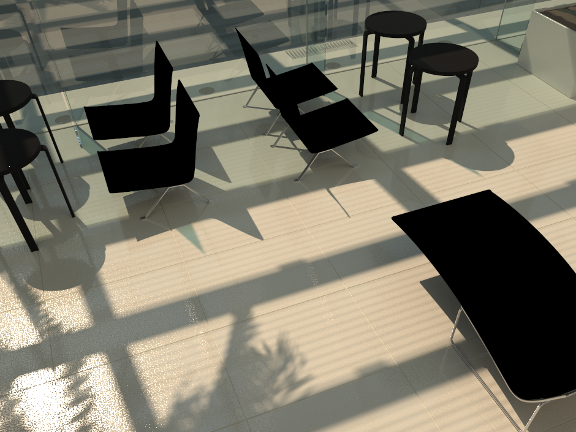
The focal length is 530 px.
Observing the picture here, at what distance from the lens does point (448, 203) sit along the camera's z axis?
4356mm

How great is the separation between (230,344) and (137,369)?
2.24ft

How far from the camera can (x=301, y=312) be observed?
407cm

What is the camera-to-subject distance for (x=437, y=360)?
3.67 metres

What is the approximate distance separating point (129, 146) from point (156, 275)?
2.08 meters

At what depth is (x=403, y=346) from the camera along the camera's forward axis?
3.77 metres

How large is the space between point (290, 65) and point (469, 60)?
2.25 meters

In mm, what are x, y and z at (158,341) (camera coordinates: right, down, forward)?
(-962, 922, 3875)

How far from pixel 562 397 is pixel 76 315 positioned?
11.2 ft

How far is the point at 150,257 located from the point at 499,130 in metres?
4.00

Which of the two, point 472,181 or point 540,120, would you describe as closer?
point 472,181

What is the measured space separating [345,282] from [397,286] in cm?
41

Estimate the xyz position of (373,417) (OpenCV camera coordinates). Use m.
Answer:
(0.56, 1.31, 3.32)

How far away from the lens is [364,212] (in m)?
5.02

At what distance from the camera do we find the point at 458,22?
752cm

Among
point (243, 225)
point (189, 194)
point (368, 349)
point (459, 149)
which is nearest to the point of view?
point (368, 349)

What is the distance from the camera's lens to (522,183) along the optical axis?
5.30m

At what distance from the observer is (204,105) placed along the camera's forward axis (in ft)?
21.9

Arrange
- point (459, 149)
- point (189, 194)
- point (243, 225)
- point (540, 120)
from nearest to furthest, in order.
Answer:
point (243, 225) < point (189, 194) < point (459, 149) < point (540, 120)

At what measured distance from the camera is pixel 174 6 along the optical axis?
6.07m

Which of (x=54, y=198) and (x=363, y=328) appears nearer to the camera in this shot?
(x=363, y=328)

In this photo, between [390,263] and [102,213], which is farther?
[102,213]

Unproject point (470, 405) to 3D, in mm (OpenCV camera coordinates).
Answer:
(1218, 1245, 3374)
